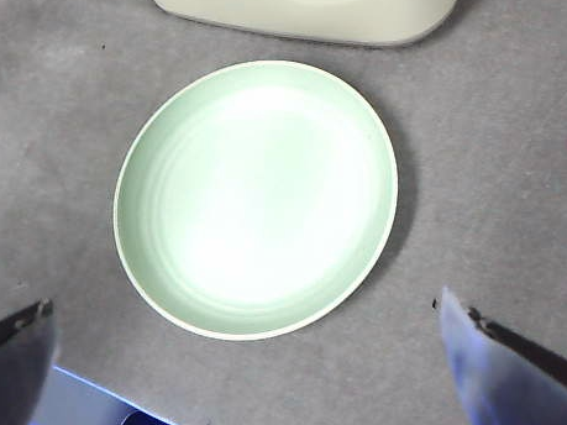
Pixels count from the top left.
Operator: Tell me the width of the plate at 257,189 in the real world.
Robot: 0.196 meters
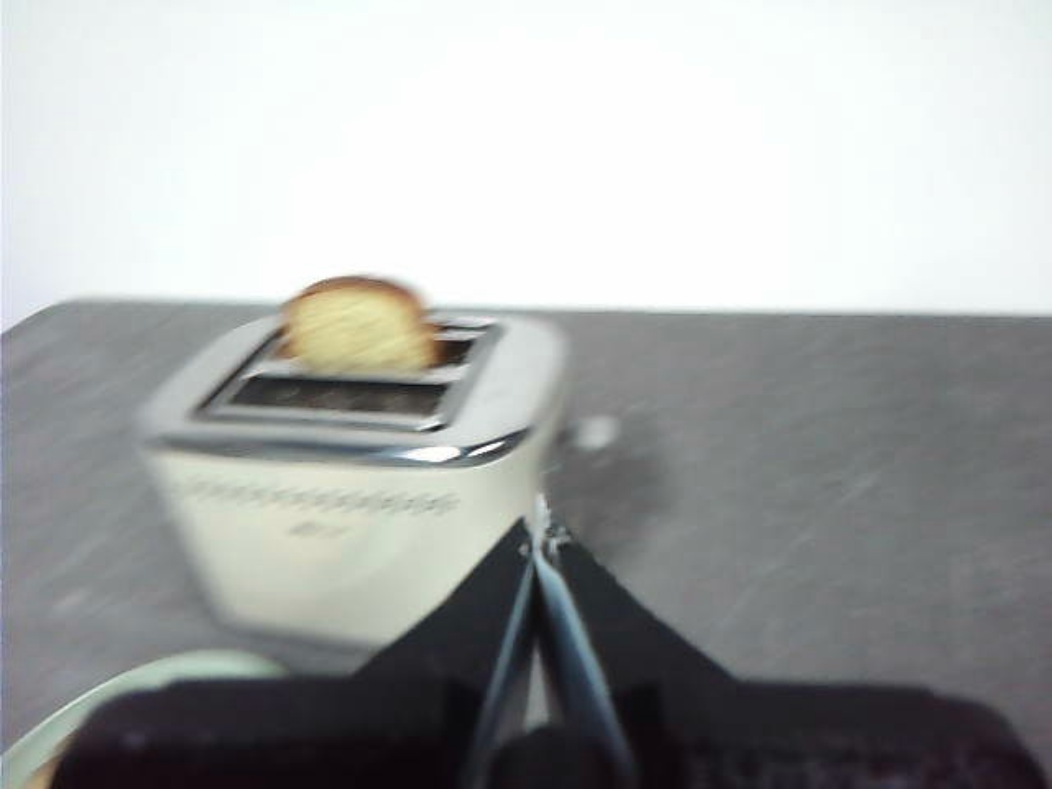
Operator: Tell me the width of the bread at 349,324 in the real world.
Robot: 0.057 meters
